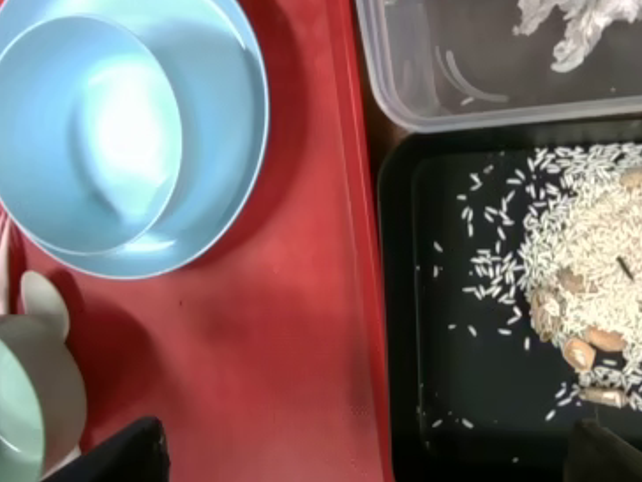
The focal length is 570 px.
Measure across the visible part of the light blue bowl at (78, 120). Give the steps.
True size ≈ 12.2 cm
Edge pixels: (81, 16), (81, 253)
Apparent size = 253 - 16 = 237 px
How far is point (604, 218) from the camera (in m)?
0.276
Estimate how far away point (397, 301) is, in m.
0.289
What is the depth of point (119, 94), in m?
0.327
